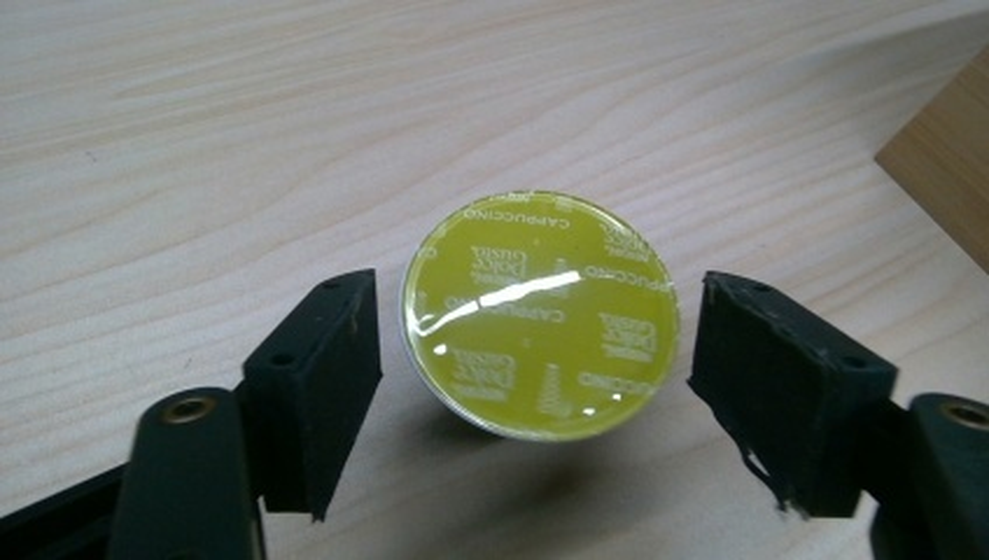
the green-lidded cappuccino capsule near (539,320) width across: 2in
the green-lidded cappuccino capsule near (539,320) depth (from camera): 3in
